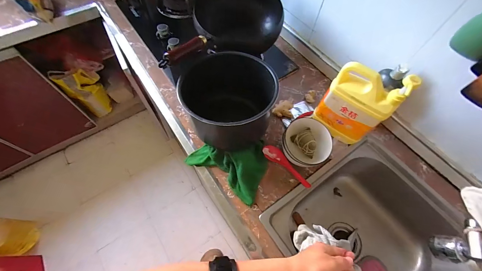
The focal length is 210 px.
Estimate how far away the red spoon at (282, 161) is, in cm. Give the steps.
Opposite edges: (262, 148), (310, 184)
Actual size across the view: about 16.4 cm
Apparent size = sqrt((310 - 262)^2 + (184 - 148)^2) = 60 px
Distance from the camera = focal length * actual size / apparent size = 210 * 16.4 / 60 = 57.4 cm
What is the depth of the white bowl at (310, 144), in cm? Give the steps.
Opposite edges: (282, 141), (332, 141)
Actual size across the view: about 13.8 cm
Apparent size = 332 - 282 = 50 px
Distance from the camera = focal length * actual size / apparent size = 210 * 13.8 / 50 = 58.0 cm
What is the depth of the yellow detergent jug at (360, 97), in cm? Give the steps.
Opposite edges: (412, 74), (346, 144)
Actual size across the view: about 24.1 cm
Apparent size = sqrt((412 - 346)^2 + (144 - 74)^2) = 96 px
Distance from the camera = focal length * actual size / apparent size = 210 * 24.1 / 96 = 52.7 cm
